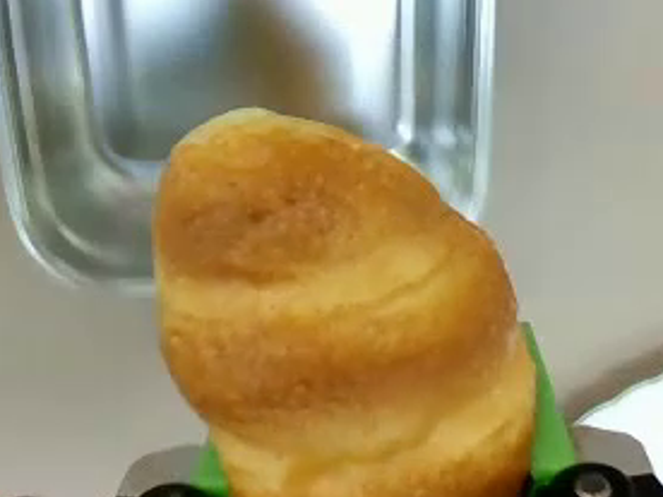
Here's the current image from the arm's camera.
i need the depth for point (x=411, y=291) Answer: 107 mm
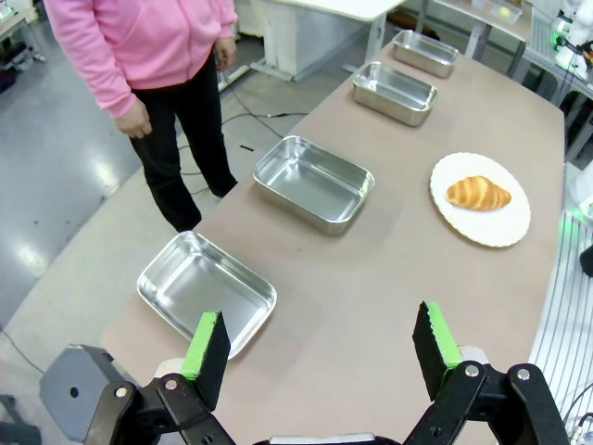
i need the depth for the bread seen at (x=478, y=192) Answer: 550 mm
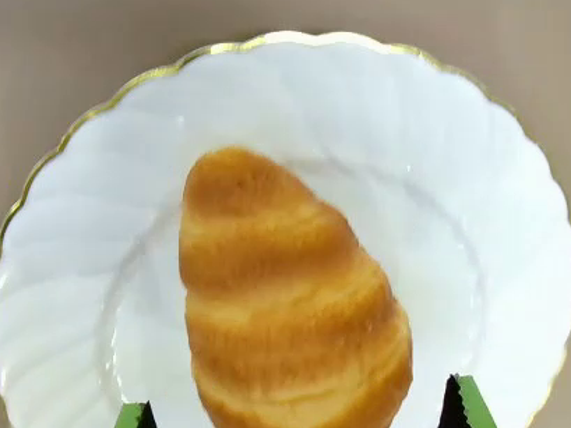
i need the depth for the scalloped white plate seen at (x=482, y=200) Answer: 164 mm
